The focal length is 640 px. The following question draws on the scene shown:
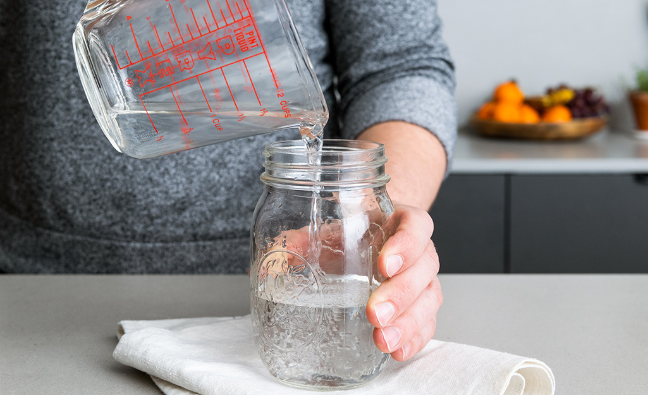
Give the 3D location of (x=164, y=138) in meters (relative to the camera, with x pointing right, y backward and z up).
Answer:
(-0.14, -0.57, 0.05)

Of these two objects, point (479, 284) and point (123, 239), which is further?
point (123, 239)

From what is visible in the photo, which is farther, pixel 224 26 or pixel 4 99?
pixel 4 99

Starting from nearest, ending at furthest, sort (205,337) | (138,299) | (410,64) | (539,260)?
(205,337), (138,299), (410,64), (539,260)

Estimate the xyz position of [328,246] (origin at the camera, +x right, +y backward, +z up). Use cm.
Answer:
(0, -56, -4)

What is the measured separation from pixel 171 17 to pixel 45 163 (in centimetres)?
58

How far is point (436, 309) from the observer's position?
59cm

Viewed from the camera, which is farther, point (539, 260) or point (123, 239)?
point (539, 260)

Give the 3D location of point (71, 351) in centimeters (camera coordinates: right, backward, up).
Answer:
(-26, -65, -16)

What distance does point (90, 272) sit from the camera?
1.07 metres

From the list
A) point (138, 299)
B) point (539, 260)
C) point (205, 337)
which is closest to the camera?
point (205, 337)

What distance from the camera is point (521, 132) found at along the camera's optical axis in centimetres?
208

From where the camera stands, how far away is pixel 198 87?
53cm

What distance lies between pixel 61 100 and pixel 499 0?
179 centimetres

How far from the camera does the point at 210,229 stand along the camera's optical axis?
105 centimetres

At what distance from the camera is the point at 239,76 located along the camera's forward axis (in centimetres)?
52

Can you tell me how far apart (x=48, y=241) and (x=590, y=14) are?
6.70 feet

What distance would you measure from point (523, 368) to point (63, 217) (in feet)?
2.53

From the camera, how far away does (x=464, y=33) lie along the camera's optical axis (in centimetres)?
236

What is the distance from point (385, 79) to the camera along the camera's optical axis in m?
1.01

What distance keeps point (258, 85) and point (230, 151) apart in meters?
0.50

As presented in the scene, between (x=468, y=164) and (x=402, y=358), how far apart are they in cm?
125

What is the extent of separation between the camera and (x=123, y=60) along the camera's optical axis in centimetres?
54
